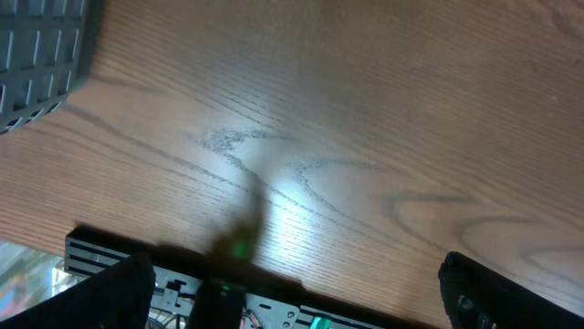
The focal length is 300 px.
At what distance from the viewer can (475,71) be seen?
0.29 meters

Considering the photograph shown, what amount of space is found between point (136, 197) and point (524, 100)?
1.457 ft

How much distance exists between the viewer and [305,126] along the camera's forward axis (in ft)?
1.04

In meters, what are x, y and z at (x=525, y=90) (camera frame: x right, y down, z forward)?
(0.234, -0.075, 0.297)

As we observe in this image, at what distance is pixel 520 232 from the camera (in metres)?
0.36

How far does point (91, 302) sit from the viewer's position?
7.1cm

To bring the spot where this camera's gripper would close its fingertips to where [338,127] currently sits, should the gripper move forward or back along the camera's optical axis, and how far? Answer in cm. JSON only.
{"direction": "forward", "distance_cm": 22.2}

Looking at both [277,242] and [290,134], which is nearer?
[290,134]

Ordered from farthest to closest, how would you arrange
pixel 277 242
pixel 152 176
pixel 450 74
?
pixel 277 242 > pixel 152 176 > pixel 450 74

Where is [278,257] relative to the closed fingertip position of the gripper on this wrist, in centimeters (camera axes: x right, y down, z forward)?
(-1.9, 8.6, 29.2)

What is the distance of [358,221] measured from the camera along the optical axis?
0.36 m

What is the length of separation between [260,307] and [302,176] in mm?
183

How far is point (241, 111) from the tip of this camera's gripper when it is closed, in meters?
0.24

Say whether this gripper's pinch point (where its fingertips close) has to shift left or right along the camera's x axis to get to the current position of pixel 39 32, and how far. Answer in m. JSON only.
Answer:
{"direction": "left", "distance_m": 0.173}

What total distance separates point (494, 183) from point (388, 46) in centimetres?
20.1

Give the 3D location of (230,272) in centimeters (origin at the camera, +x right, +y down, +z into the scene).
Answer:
(-8.6, 14.5, 39.9)

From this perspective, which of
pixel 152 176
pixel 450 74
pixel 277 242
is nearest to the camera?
pixel 450 74

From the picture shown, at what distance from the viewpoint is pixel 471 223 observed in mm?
359

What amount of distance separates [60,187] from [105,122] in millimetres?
111

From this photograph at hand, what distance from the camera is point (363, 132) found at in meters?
0.32

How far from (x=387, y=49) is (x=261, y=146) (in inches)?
6.36

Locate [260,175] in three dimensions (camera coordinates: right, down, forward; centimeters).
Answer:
(-3.8, 1.2, 34.2)

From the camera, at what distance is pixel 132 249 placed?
15.02 inches

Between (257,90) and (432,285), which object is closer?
(257,90)

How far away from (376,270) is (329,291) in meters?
0.07

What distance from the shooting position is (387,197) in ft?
1.14

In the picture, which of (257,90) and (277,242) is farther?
(277,242)
